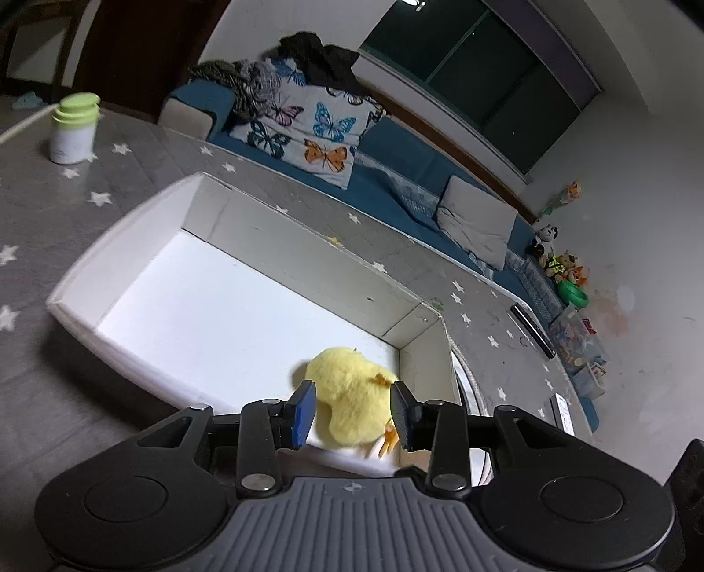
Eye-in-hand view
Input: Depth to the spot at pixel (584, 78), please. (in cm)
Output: Around 187.8 centimetres.
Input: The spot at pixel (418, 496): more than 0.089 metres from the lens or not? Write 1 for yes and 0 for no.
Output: 0
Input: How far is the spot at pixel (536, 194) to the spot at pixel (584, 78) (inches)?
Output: Around 53.2 inches.
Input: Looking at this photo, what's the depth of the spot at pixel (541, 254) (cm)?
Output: Around 222.9 centimetres.
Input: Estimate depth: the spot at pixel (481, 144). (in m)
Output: Around 2.279 metres.
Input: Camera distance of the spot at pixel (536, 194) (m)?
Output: Around 2.548 metres.
